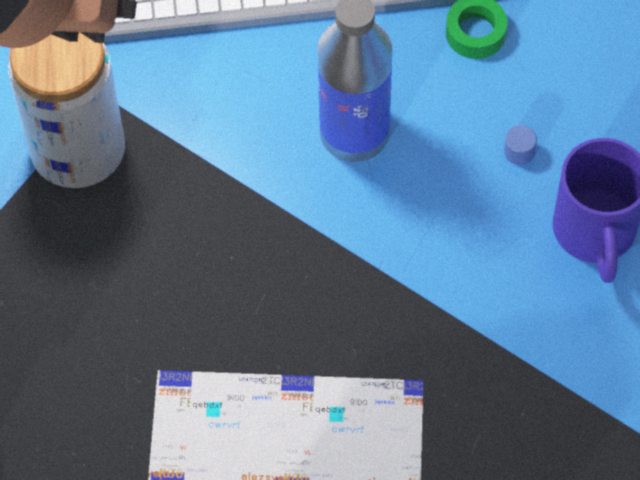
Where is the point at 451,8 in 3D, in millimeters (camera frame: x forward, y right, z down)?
(1841, 112, -197)

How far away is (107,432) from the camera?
1691 millimetres

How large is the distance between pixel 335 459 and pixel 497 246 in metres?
0.227

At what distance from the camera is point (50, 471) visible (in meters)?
1.677

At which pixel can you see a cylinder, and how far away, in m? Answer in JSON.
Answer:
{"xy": [520, 145], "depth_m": 1.777}

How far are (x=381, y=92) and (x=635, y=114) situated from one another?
0.783ft

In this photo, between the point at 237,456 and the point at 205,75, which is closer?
the point at 237,456

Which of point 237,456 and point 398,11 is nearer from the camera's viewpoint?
point 237,456

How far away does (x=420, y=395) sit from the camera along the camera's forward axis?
1.701 m

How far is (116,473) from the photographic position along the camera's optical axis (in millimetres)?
1675

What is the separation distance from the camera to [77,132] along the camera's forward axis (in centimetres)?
170.4

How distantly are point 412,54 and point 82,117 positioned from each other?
0.313 metres

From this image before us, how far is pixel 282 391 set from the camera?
5.592 feet

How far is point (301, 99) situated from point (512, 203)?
201mm

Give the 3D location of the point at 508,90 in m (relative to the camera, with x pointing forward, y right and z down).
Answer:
(1.826, 0.159, -0.126)

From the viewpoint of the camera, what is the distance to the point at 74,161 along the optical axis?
174.3 cm

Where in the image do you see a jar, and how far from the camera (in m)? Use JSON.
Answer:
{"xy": [68, 109], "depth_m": 1.670}

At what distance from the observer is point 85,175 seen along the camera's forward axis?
1.766 meters
